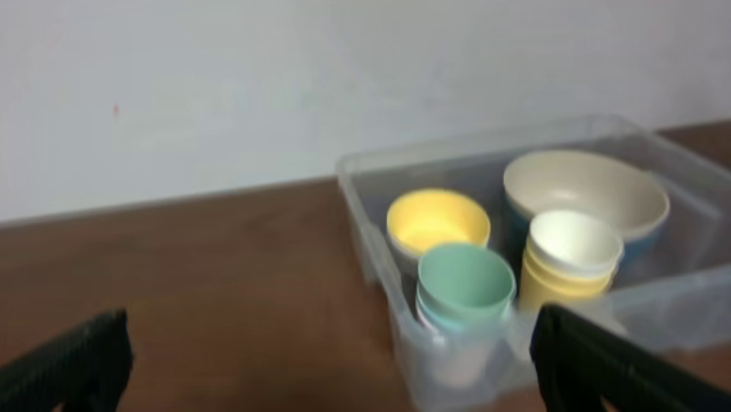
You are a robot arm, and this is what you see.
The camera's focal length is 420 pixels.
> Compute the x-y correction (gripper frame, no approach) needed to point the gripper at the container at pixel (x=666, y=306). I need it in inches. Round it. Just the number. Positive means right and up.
(+11, -7)
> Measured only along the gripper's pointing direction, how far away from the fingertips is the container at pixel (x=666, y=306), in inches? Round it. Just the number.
7
